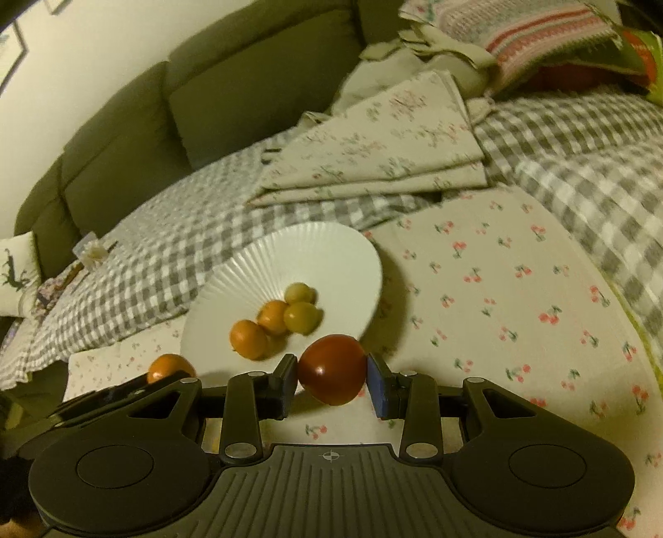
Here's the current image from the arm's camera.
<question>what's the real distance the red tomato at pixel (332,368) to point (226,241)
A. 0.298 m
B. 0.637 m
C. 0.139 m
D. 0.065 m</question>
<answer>A</answer>
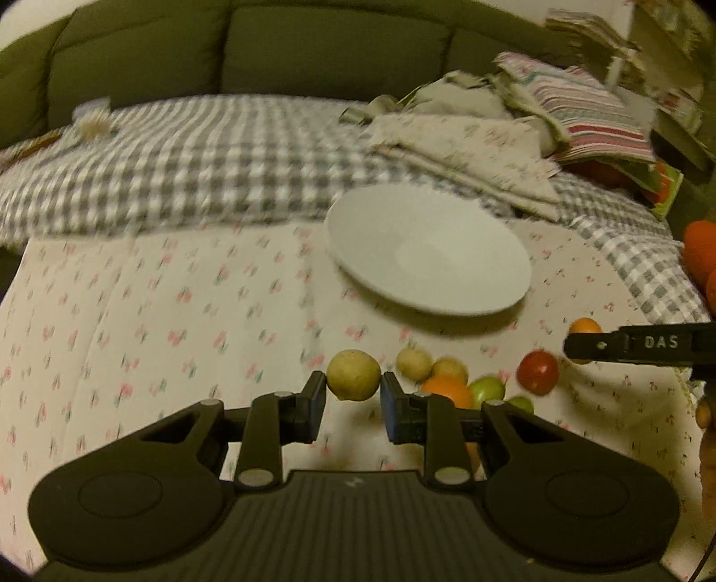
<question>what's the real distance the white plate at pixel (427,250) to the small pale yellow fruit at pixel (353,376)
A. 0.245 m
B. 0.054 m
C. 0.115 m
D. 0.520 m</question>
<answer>A</answer>
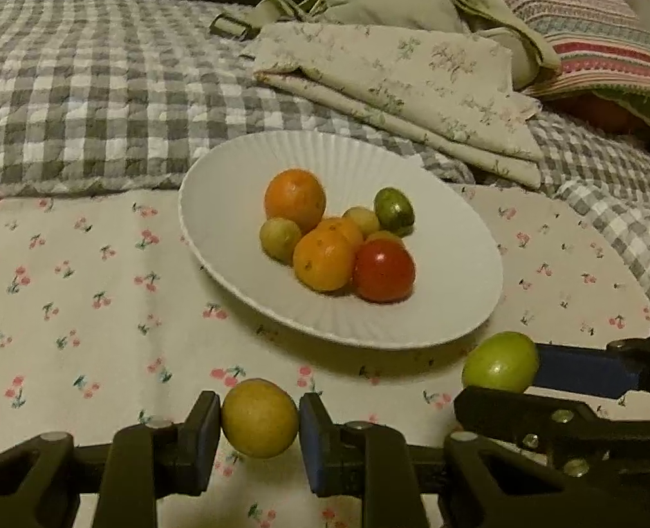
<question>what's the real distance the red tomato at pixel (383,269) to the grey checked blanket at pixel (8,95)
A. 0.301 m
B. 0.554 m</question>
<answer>A</answer>
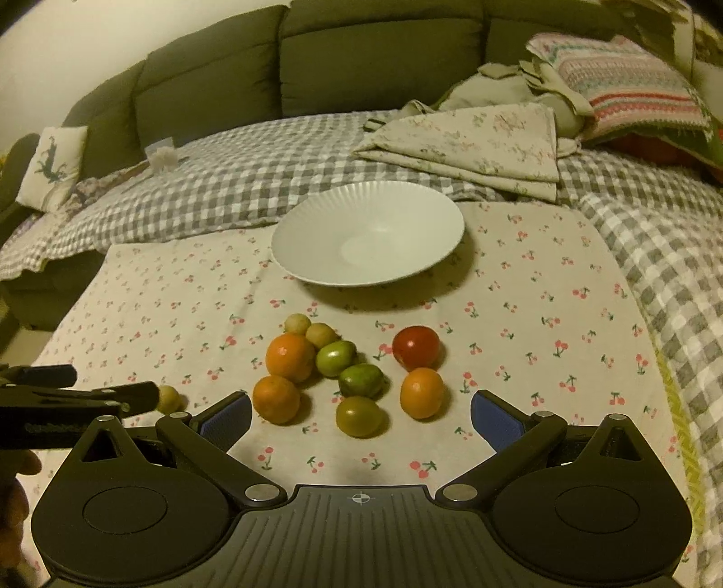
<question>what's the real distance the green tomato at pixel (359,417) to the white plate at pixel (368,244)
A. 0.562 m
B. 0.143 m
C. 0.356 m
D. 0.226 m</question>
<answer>D</answer>
